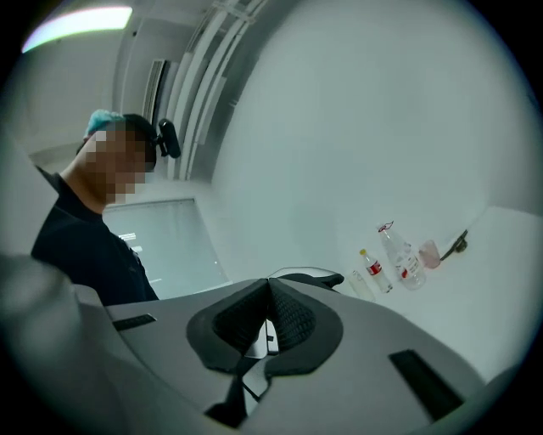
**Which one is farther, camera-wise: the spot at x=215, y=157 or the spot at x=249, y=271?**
That's the spot at x=215, y=157.

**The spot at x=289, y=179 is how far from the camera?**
0.814 metres or so.

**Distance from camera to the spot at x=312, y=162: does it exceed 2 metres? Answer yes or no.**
No.

